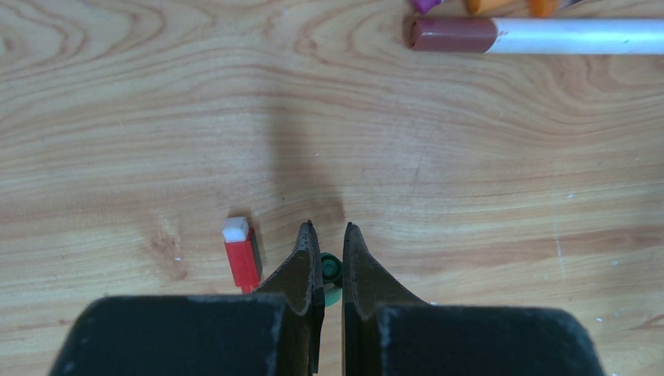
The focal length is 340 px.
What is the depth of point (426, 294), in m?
0.183
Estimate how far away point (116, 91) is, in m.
0.132
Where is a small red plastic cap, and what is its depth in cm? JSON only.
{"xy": [238, 233], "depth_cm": 14.6}
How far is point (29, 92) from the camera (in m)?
0.129
